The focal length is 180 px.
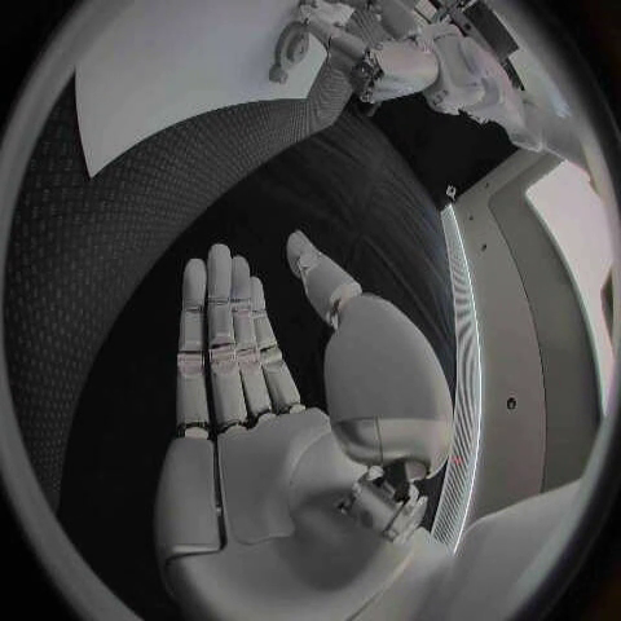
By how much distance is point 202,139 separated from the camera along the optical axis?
0.133m

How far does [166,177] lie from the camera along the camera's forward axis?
0.396 ft

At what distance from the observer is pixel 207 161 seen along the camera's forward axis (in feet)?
0.531

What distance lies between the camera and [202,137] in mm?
132

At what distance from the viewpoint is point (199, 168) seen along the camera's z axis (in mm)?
158
